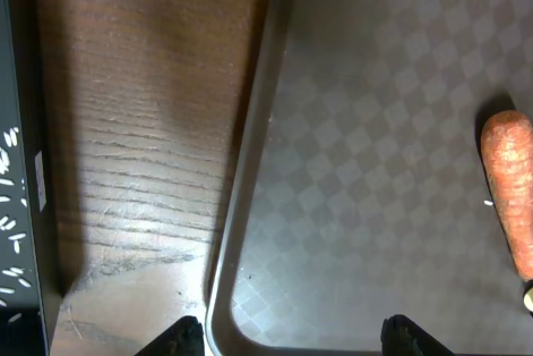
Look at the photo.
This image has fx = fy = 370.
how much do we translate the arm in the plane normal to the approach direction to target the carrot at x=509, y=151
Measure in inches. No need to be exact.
right by 5 in, then up by 1 in

